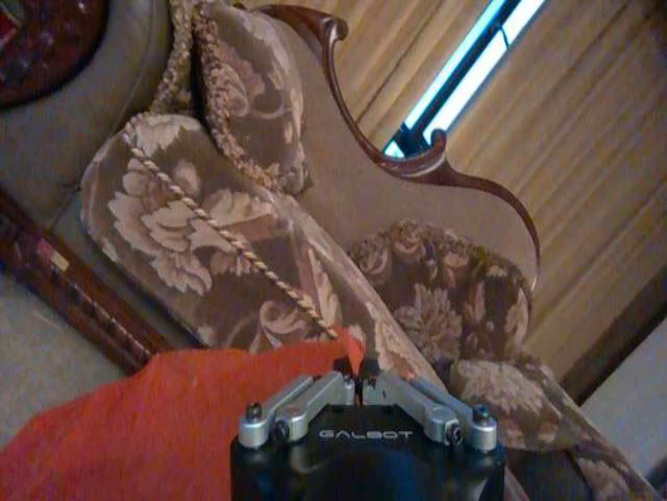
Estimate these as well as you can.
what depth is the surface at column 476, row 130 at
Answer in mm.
2091 millimeters.
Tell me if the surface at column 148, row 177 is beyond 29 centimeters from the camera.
Yes.
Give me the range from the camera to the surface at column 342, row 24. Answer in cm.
145.2 centimeters.
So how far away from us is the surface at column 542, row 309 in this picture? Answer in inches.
97.2 inches.
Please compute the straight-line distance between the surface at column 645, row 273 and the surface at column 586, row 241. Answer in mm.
504 millimeters.
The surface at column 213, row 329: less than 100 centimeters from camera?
Yes.
